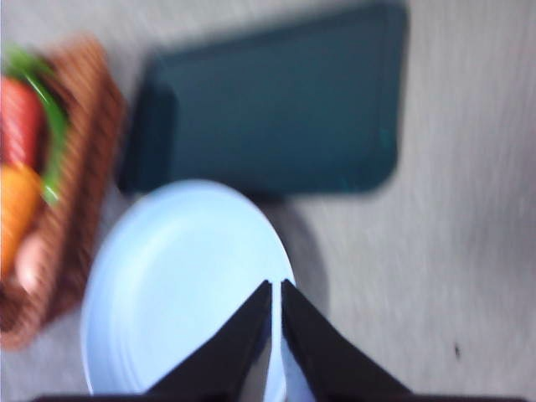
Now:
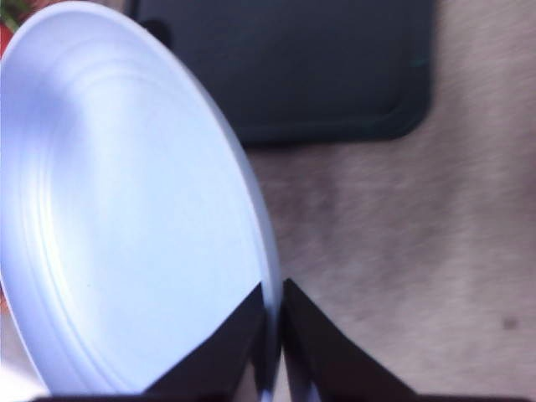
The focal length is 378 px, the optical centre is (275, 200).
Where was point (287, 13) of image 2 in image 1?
[283, 91]
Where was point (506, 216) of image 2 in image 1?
[452, 260]
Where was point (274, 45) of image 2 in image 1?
[271, 115]
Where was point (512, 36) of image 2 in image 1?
[456, 122]
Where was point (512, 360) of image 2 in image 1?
[460, 380]
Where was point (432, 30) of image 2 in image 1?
[396, 114]
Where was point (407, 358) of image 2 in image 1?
hidden
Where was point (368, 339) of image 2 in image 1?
hidden
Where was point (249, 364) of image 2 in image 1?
on the gripper
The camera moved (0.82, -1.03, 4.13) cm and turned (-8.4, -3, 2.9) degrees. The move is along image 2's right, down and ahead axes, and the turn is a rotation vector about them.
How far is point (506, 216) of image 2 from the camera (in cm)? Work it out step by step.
Same point in image 1: (452, 260)
Lens distortion: small
Corrected for the turn = (452, 260) rotated by (8.4, 3, -2.9) degrees = (476, 195)
Shift in x = 476 - 506 = -30 px
Pixels from centre = 476 - 275 = 201 px
Depth = (focal length * move right - pixels from centre * move ahead) / shift = (378 * 0.82 - 201 * 4.13) / (-30) = (309.96 - 830.13) / (-30) = -520.17 / (-30) = 17.3 cm
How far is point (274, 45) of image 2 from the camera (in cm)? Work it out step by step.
Same point in image 1: (271, 115)
Lens distortion: small
Corrected for the turn = (271, 115) rotated by (8.4, 3, -2.9) degrees = (285, 54)
Shift in x = 285 - 274 = 11 px
Pixels from centre = 285 - 275 = 10 px
Depth = (focal length * move right - pixels from centre * move ahead) / shift = (378 * 0.82 - 10 * 4.13) / 11 = (309.96 - 41.3) / 11 = 268.66 / 11 = 24.4 cm
